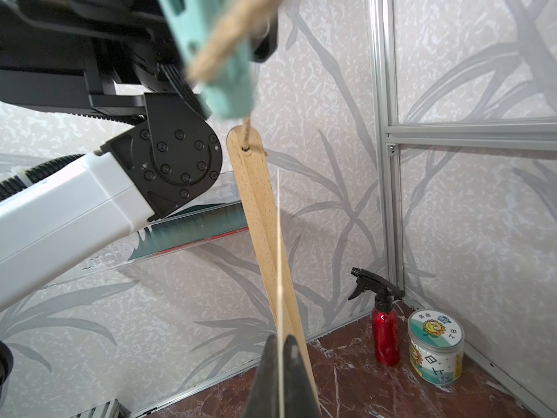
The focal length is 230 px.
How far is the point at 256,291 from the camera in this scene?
1.809ft

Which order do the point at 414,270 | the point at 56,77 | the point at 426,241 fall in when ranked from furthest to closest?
the point at 414,270 → the point at 426,241 → the point at 56,77

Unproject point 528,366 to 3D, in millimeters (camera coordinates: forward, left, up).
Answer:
(383, -411, -242)

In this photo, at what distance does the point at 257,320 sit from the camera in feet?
1.879

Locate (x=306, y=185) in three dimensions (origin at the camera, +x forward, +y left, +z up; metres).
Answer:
(0.516, -0.061, 0.049)

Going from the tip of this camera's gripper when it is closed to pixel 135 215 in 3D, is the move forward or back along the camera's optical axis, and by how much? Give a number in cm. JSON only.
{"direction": "forward", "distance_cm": 6.8}

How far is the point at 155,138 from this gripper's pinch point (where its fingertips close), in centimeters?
13.6

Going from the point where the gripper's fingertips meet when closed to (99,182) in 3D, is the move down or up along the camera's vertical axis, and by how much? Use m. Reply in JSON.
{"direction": "up", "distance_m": 0.067}

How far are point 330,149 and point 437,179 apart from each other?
212 millimetres

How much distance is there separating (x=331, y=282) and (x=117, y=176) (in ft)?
1.787

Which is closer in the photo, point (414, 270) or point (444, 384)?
point (444, 384)

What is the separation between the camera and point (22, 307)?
1.415 ft

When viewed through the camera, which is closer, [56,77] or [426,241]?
[56,77]

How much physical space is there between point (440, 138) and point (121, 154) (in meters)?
0.445

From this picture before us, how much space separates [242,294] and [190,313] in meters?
0.119

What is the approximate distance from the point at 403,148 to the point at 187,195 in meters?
0.481

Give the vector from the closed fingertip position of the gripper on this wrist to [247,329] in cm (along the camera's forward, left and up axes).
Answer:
(47.7, 7.6, -22.4)

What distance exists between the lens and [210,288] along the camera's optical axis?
52.0 cm

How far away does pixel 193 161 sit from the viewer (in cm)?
16.5

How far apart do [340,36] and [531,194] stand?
0.394 m

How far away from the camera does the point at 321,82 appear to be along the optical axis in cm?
46.9

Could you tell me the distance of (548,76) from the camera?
274mm

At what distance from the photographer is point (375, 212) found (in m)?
0.581

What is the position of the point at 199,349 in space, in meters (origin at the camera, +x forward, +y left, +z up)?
(0.551, 0.186, -0.309)

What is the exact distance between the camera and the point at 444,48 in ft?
1.225

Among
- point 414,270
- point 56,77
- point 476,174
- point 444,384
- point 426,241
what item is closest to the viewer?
point 56,77
